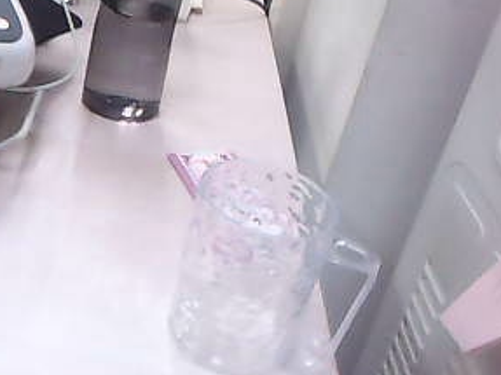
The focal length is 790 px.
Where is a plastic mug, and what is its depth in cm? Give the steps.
Position in the image: (260, 241)
Edge pixels: (255, 374), (300, 175)
Size in the image = √((300 − 255)² + (374 − 175)²) = 204 px
Real size ≈ 11.5 cm
Depth = focal length × real size ÷ size in the image = 790 × 11.5 ÷ 204 = 44.5 cm
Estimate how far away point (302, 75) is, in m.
0.910
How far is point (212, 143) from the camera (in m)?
0.693
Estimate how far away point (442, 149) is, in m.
0.675
